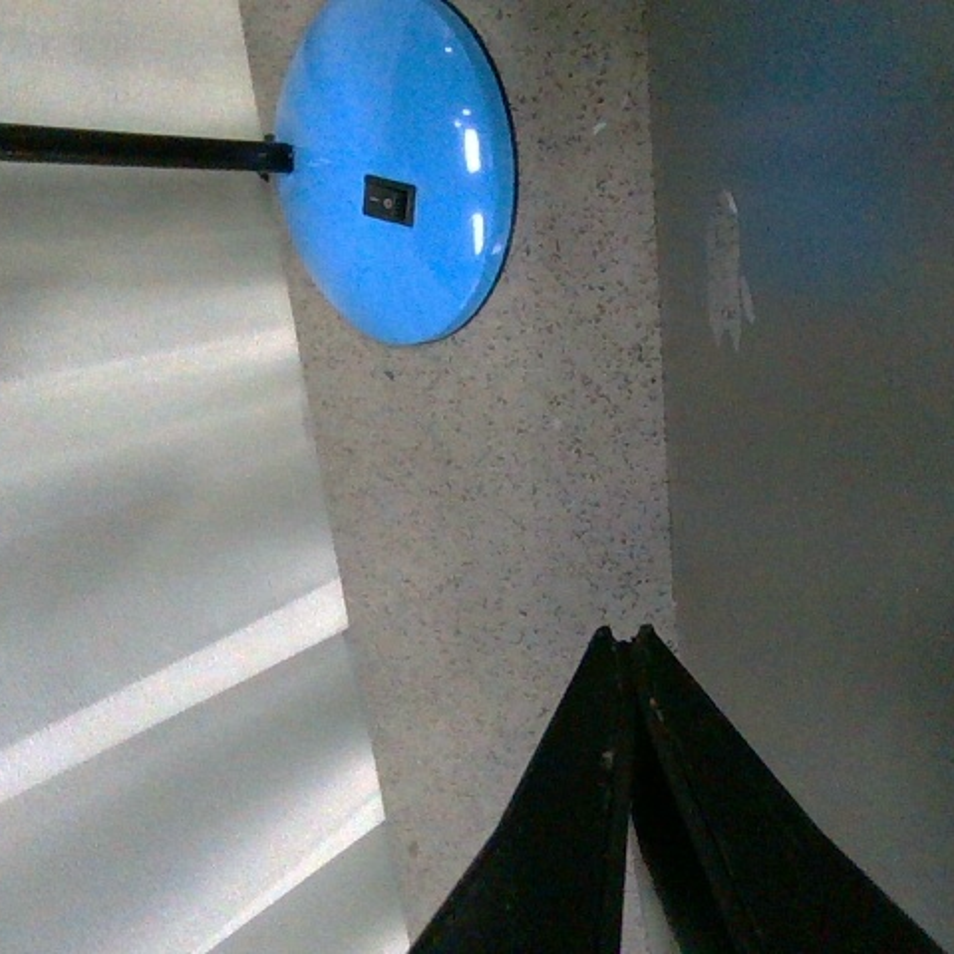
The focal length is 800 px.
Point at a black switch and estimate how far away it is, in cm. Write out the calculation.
Location: (390, 197)
Edges: (364, 194), (414, 207)
Apparent size = sqrt((414 - 364)**2 + (207 - 194)**2) = 52 px
Real size ~ 2.0 cm
Distance = focal length * real size / apparent size = 800 * 2.0 / 52 = 30.8 cm
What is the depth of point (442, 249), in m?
0.301
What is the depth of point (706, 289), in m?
0.246
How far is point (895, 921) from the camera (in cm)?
5.8
